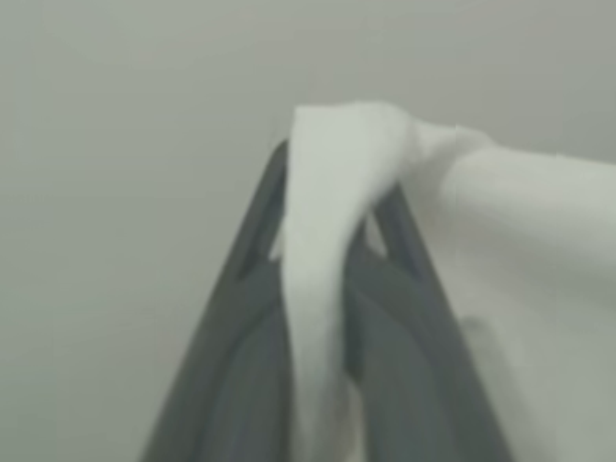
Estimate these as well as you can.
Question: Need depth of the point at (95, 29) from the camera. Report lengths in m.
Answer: Around 0.449 m

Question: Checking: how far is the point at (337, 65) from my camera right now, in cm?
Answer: Around 46.5 cm

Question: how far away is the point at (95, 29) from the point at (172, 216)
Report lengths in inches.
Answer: Around 5.0 in

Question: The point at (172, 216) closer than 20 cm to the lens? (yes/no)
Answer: No

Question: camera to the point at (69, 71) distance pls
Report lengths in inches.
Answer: Around 18.1 in

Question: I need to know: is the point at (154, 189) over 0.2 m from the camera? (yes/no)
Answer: Yes

